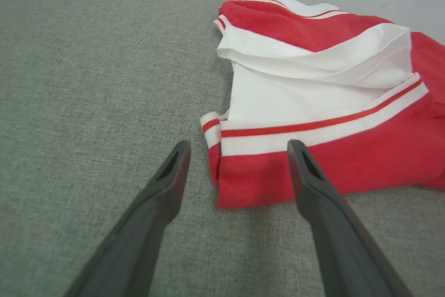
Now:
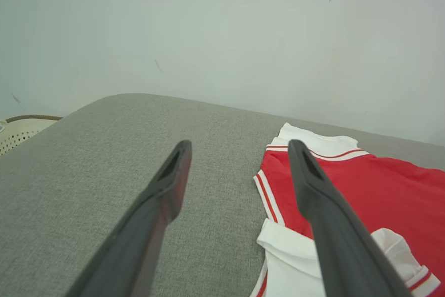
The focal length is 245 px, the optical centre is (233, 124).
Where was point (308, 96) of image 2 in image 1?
out of view
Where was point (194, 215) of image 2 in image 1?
[158, 118]
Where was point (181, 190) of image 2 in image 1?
on the gripper
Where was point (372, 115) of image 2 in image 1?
[390, 12]
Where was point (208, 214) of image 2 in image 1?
[181, 117]
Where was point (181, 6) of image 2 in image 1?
out of view
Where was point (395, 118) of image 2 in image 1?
[415, 18]
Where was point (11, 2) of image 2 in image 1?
out of view
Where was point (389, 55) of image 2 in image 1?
out of view
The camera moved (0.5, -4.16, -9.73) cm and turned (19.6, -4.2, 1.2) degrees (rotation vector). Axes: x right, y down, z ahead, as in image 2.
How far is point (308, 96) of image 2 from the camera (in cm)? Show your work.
Match in image 1: out of view, so can't triangulate
Estimated depth: about 62.5 cm
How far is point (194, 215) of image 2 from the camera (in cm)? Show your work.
Match in image 1: (158, 118)
Lens distortion: small
Without the rotation = (158, 118) rotated by (-19.6, 4.2, -1.2) degrees = (175, 205)
Shift in x = 175 - 194 = -19 px
Pixels from centre = 175 - 233 = -58 px
Depth = (focal length * move right - pixels from centre * move ahead) / shift = (245 * 0.5 - (-58) * (-9.73)) / (-19) = (122.5 - 564.34) / (-19) = -441.84 / (-19) = 23.3 cm
